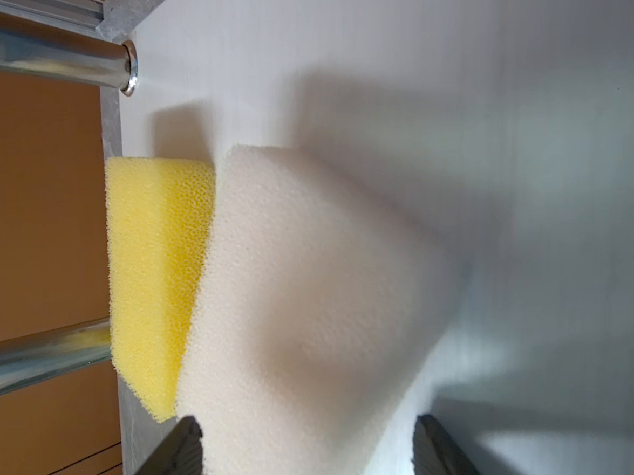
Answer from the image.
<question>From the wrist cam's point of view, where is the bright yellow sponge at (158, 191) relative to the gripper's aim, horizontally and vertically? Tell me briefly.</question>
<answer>5.9 centimetres left and 3.3 centimetres up, roughly.</answer>
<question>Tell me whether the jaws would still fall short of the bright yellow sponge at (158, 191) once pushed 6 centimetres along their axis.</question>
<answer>Yes.</answer>
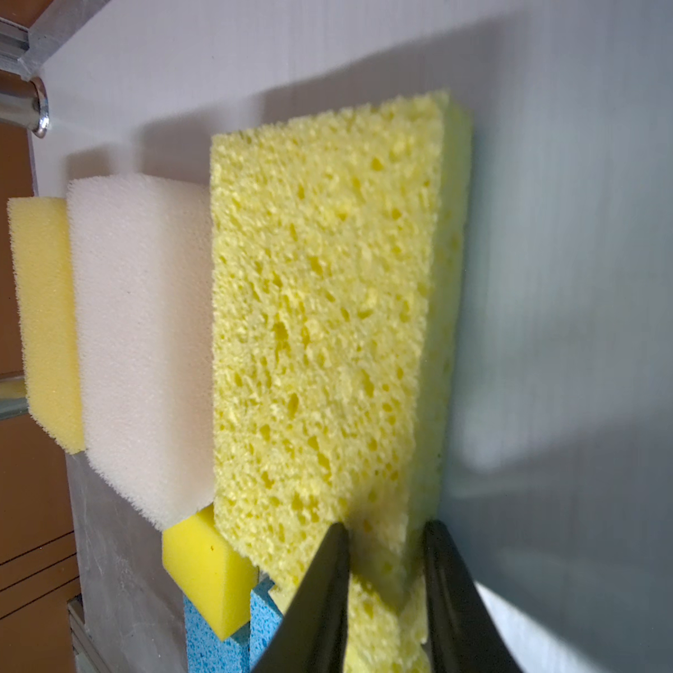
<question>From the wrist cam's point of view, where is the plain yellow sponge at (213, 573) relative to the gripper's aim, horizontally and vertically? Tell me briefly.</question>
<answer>11.1 centimetres left and 16.0 centimetres down, roughly.</answer>
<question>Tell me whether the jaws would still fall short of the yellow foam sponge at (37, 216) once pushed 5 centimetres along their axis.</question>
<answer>Yes.</answer>
